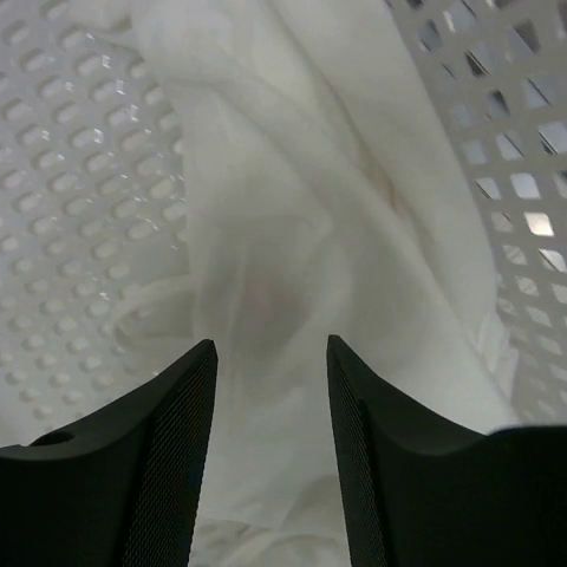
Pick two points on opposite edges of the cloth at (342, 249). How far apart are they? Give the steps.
Physical size ≈ 13.0 cm
Edge pixels: (125, 303), (478, 216)
Apparent size = √((478 − 125)² + (303 − 216)²) = 364 px
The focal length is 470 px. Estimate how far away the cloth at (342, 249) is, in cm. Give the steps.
Depth = focal length × physical size / apparent size = 470 × 13.0 / 364 = 16.8 cm
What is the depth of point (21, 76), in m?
0.156
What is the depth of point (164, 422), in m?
0.085
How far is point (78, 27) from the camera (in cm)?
15.2
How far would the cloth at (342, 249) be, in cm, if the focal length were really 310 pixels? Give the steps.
Depth = focal length × physical size / apparent size = 310 × 13.0 / 364 = 11.1 cm
